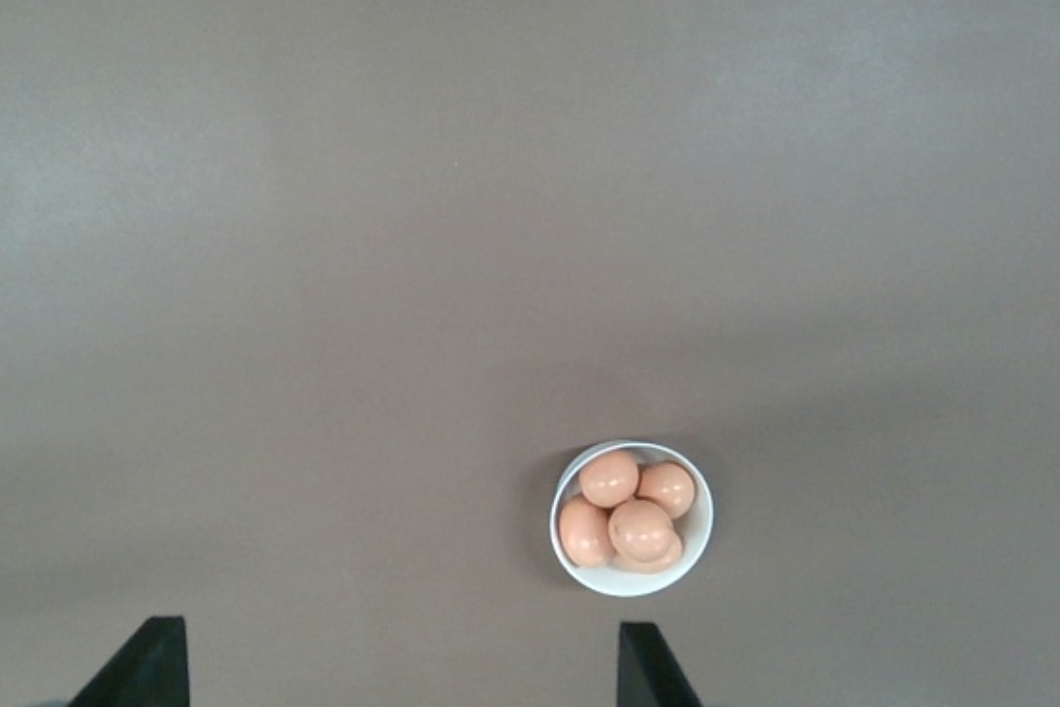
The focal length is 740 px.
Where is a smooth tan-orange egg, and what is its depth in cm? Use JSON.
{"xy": [666, 482], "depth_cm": 52.2}
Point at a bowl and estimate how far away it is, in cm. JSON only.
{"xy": [607, 580], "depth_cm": 53.4}
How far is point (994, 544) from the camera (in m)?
0.581
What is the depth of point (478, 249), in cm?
53.0
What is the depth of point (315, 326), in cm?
53.8
